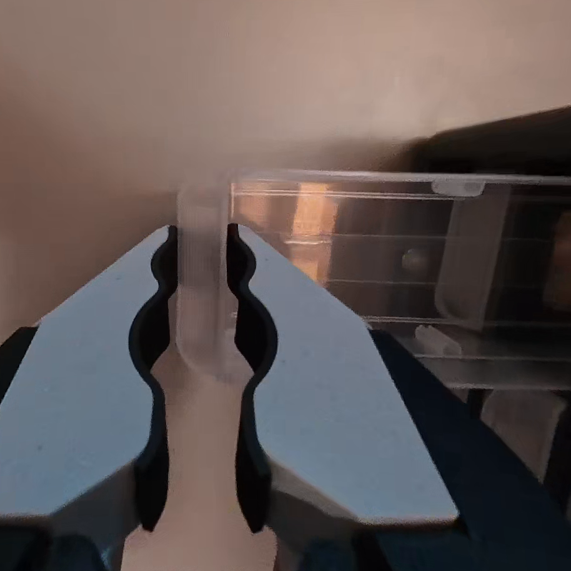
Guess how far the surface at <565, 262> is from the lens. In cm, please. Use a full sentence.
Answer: The photo places the surface at <565, 262> at a depth of 18cm.
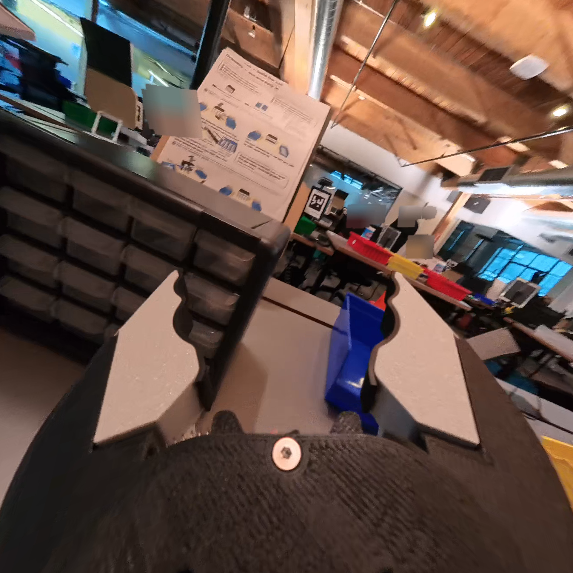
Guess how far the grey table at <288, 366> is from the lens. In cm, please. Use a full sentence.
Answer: The photo places the grey table at <288, 366> at a depth of 42cm.
